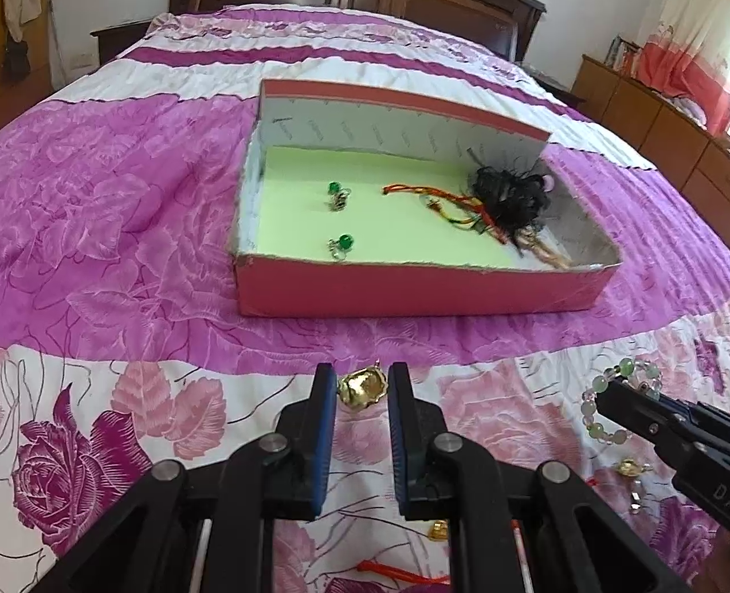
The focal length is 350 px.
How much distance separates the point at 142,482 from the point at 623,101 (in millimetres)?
2370

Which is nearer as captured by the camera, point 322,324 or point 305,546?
point 305,546

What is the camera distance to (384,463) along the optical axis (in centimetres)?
15.2

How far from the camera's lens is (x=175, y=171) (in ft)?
0.79

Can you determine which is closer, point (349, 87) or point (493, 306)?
point (493, 306)

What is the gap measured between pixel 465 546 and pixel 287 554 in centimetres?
10.4

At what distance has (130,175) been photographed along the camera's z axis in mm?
229

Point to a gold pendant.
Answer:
(362, 390)

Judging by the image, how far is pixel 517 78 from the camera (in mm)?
1116

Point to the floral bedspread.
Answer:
(79, 246)

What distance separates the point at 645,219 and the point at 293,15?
1.34m

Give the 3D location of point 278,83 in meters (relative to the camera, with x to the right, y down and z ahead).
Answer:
(-0.065, -0.160, 0.224)

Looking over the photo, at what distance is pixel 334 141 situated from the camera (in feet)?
0.91

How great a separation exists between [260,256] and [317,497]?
117 mm

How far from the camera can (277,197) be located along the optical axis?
10.38 inches

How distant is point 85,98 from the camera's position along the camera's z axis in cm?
35.4

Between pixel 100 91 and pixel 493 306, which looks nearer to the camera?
pixel 493 306

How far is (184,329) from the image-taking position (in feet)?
0.56

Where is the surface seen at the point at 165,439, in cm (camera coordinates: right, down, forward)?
(-9.0, 6.5, 13.2)
